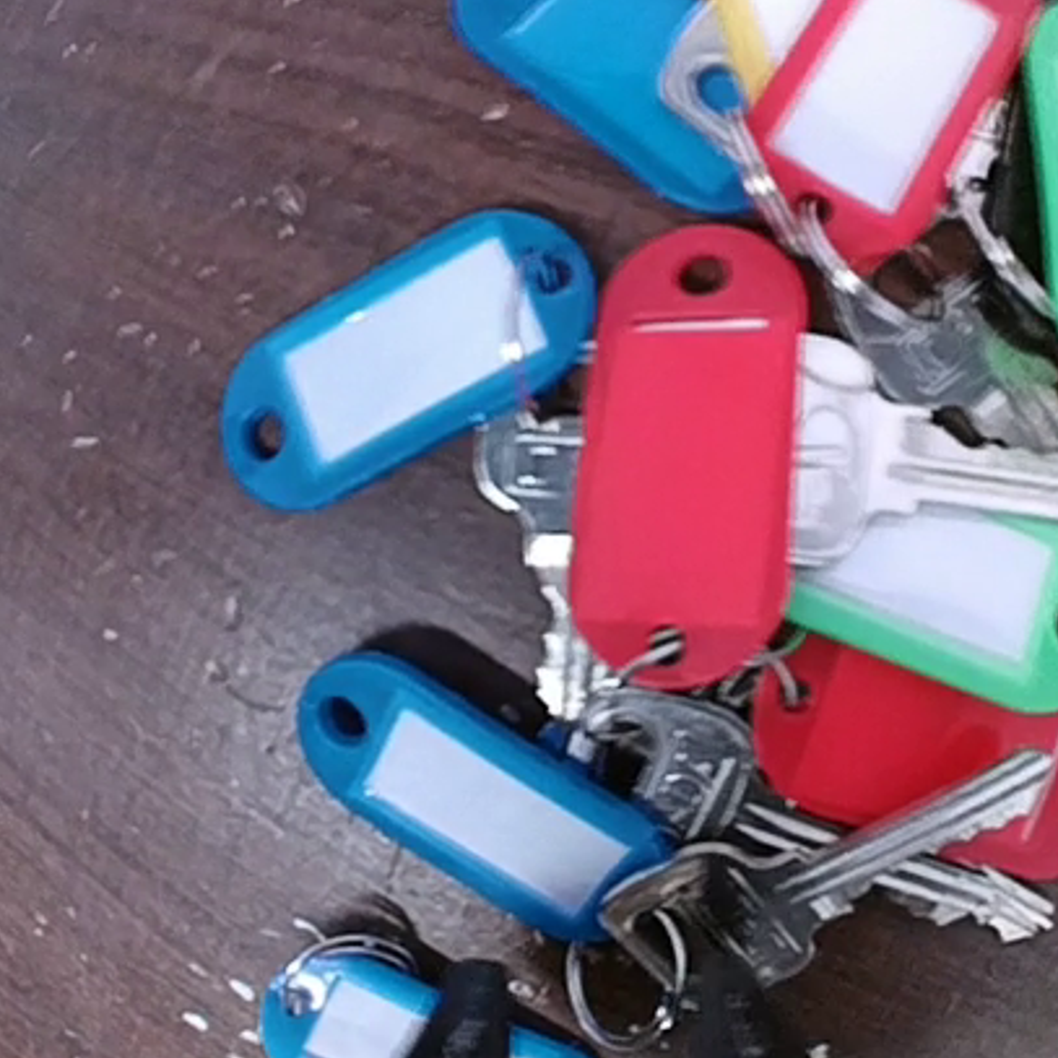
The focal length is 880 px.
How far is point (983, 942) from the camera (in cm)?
9.4
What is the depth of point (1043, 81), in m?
0.078
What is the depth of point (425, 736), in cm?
9.6
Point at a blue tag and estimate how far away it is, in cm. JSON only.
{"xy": [477, 321], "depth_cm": 9.4}
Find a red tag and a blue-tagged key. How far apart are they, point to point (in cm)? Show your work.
Red tag: pixel (684, 477), depth ≈ 8.5 cm
Blue-tagged key: pixel (492, 809), depth ≈ 9.6 cm
Gap across the image ≈ 4.2 cm
Depth gap = 9.6 - 8.5 = 1.1 cm
Distance = sqrt(gap across the image^2 + depth gap^2) = sqrt(4.2^2 + 1.1^2) = 4.3 cm
